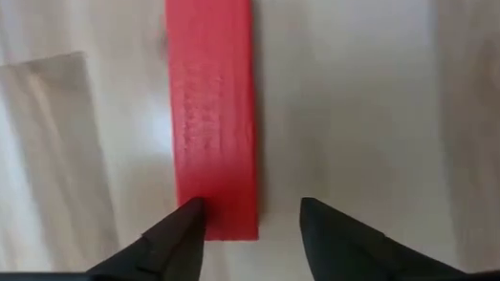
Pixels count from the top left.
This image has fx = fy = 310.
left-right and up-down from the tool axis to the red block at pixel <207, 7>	left: 0.6 in, up: 2.6 in
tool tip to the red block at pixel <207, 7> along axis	0.5 in
